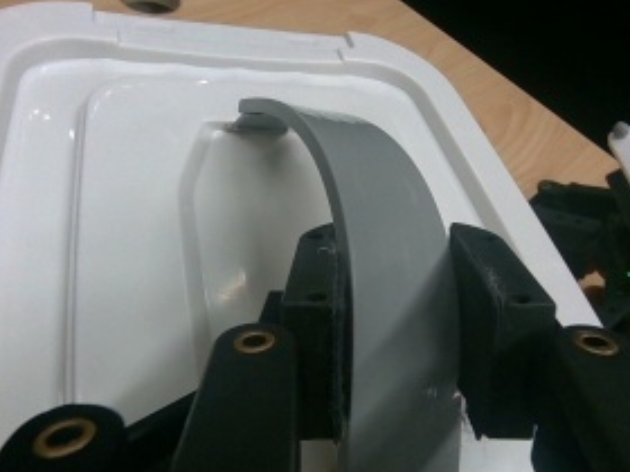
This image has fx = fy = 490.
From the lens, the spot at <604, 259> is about 0.237 m away.
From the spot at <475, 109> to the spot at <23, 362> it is 0.424 m.
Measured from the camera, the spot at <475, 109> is 0.443 m away.
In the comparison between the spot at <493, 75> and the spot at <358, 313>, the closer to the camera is the spot at <358, 313>.
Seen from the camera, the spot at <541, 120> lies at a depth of 0.459 m.
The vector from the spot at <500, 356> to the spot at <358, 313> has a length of 0.023 m.
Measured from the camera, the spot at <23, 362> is 0.101 m away.
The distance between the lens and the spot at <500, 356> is 0.073 m.
